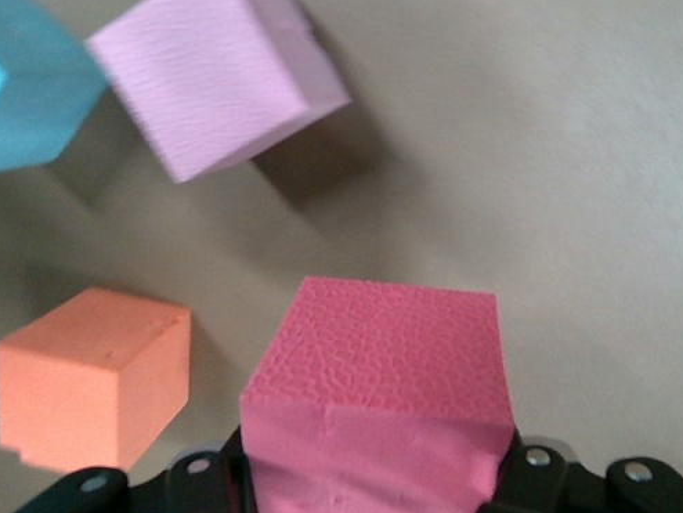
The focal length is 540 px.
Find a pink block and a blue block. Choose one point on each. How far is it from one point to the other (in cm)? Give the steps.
Pink block: at (376, 414), depth ≈ 11.9 cm
Blue block: at (38, 83), depth ≈ 21.9 cm
Offset across the image ≈ 17.8 cm
Depth offset = 21.9 − 11.9 = 10.0 cm
Total distance = √(offset across the image² + depth offset²) = √(17.8² + 10.0²) = 20.4 cm
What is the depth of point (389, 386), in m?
0.127
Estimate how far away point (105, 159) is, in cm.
26.9
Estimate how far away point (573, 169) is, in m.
0.237
